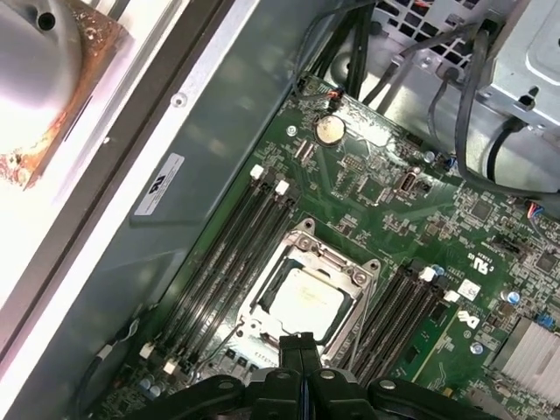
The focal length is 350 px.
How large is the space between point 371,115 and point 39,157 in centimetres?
26.3

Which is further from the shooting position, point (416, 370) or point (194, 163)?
point (416, 370)

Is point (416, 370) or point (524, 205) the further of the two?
point (524, 205)

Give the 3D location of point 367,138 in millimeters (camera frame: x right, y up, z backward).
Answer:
(65, 54, -252)

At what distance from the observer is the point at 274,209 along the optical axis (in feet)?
0.826

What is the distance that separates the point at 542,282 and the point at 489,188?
0.256ft

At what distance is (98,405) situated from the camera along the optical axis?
25.7 cm

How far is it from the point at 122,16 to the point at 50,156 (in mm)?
130

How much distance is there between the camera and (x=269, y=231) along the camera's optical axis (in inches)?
9.90

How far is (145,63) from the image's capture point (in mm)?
287

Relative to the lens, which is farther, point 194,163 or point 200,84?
point 194,163

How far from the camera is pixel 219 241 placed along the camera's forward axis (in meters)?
0.253

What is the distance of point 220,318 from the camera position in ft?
0.833

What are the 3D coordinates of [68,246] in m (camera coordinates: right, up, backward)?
(-0.065, -0.010, -0.108)

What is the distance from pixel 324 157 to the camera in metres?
0.253

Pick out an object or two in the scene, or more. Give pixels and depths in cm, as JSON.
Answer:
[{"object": "cpu", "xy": [307, 297], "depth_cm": 24.3}, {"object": "cover", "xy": [339, 266], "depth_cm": 24.6}]

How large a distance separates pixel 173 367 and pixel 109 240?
6.47 inches

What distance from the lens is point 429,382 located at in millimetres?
247
